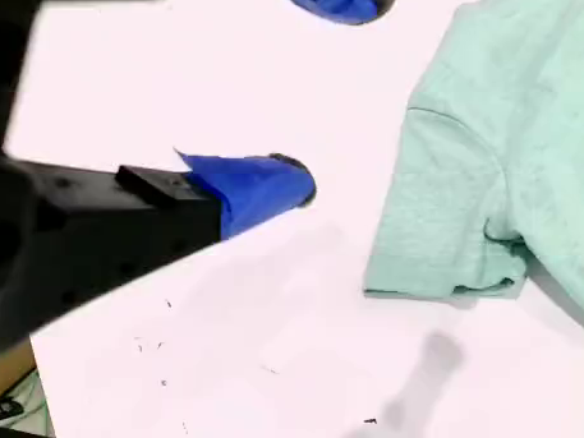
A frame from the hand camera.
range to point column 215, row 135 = 36 cm
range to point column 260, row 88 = 35 cm
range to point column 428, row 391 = 20 cm
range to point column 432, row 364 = 20 cm
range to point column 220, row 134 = 36 cm
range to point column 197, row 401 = 28 cm
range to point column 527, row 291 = 18 cm
